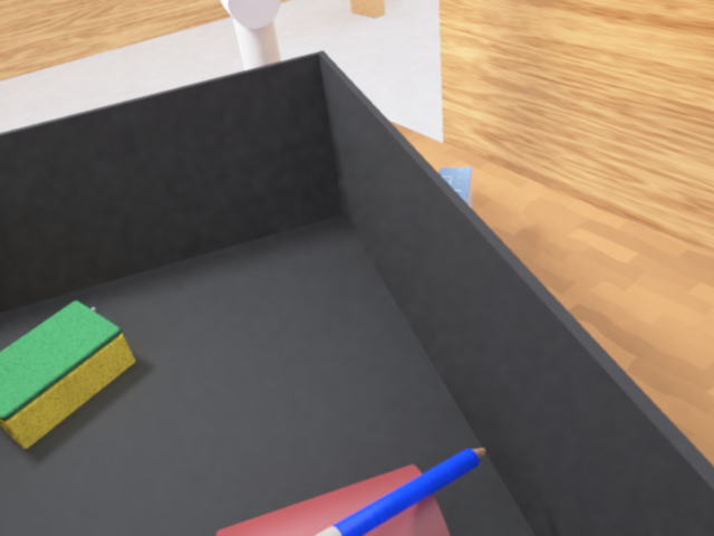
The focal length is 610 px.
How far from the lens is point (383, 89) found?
257.6 centimetres

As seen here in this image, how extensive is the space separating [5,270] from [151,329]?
155 millimetres

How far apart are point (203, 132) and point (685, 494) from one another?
450 mm

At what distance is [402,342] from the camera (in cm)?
48.3

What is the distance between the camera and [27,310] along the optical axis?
0.567 meters

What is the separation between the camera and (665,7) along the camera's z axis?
0.640 meters

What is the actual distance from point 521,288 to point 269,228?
0.374 m

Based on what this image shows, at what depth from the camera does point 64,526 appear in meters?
0.387

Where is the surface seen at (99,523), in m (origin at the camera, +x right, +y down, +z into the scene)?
(-0.166, 0.165, 0.387)

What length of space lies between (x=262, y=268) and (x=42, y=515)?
272 millimetres

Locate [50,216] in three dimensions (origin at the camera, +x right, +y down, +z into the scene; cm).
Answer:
(-27.3, -4.6, 53.1)

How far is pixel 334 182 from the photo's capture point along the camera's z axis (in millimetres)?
607

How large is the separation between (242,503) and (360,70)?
102.30 inches

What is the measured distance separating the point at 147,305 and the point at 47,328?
0.093m

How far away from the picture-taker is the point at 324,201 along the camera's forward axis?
0.616 m

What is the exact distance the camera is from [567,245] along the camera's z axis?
55.8cm

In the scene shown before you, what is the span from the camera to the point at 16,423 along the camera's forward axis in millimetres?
423

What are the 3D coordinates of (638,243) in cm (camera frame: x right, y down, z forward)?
(24.2, -2.1, 54.9)
